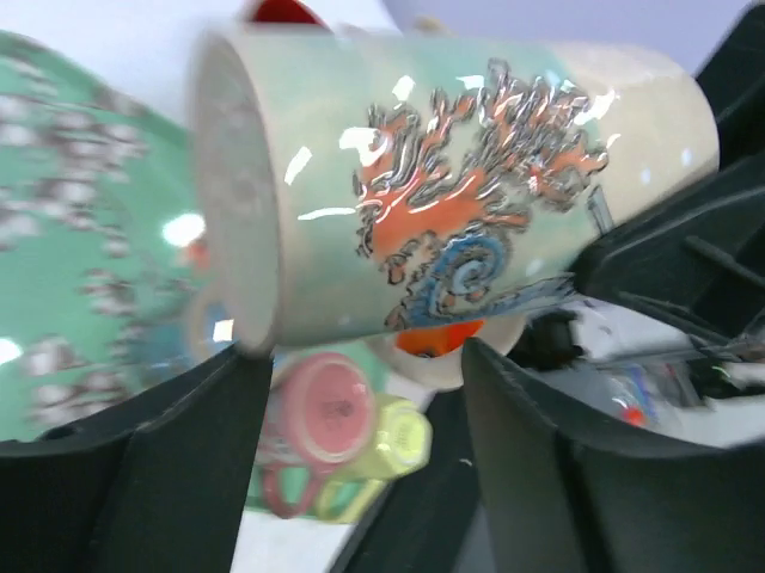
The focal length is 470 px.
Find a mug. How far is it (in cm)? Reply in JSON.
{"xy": [415, 182], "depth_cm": 9.5}
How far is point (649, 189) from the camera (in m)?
0.12
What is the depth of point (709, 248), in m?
0.13
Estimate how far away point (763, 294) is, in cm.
14.9
